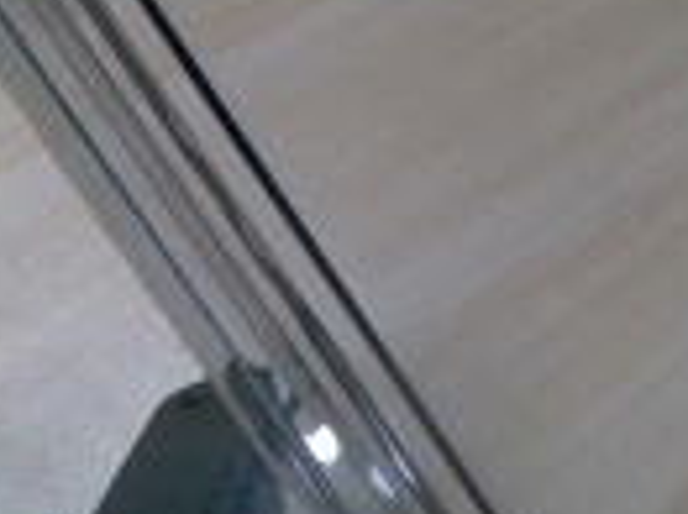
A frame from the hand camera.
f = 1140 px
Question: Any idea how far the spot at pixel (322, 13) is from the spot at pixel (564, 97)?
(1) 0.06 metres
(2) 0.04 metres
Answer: (2) 0.04 metres

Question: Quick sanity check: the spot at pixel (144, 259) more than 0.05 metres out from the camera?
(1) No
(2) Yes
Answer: (2) Yes

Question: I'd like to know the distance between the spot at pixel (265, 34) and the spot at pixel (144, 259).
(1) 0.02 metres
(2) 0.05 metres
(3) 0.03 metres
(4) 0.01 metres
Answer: (2) 0.05 metres

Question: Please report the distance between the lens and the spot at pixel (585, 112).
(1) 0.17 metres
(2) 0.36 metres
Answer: (1) 0.17 metres

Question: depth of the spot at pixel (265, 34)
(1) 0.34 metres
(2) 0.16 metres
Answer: (2) 0.16 metres

